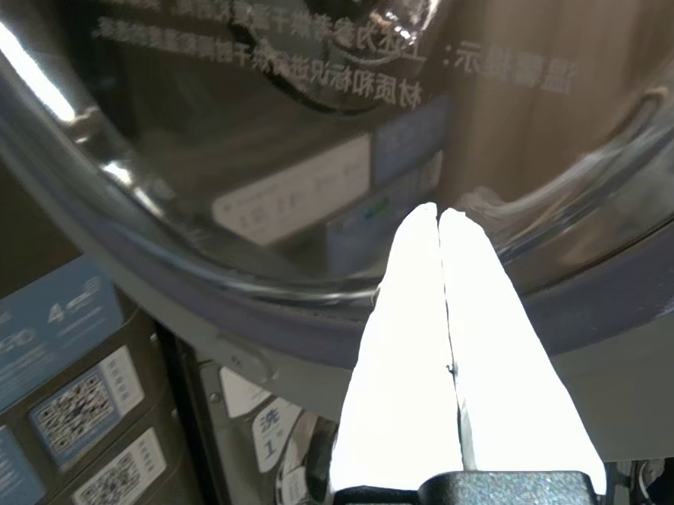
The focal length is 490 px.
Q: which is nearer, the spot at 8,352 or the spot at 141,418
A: The spot at 8,352, it seems.
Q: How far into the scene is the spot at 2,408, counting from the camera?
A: I'd say 18.2 inches.
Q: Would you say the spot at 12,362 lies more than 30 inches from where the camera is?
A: No
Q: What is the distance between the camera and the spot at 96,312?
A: It's 20.5 inches away.
